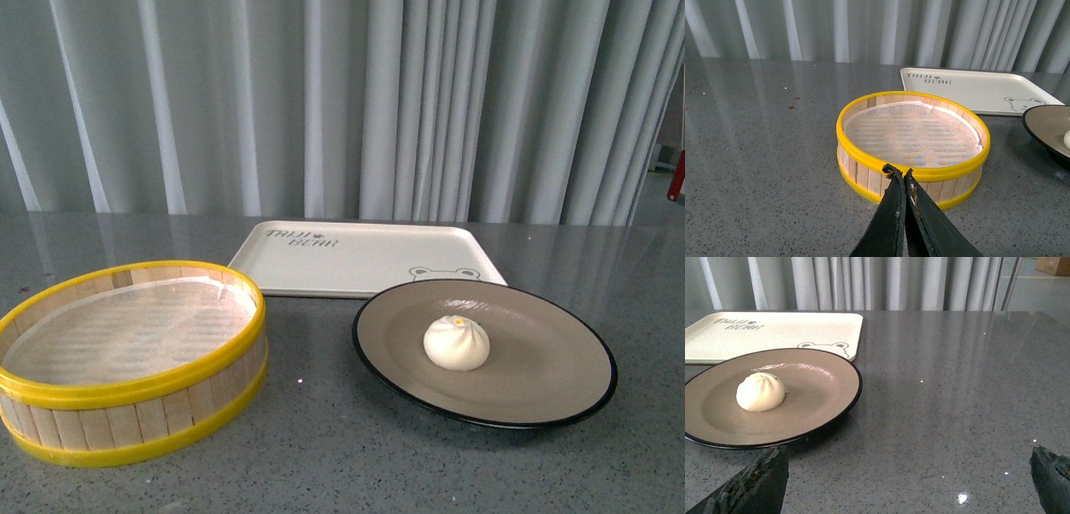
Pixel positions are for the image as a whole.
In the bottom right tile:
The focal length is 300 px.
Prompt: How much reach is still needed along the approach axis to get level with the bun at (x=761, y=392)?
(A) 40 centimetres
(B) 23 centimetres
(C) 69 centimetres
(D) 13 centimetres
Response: B

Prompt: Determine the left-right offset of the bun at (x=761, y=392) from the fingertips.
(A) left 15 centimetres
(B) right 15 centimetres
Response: A

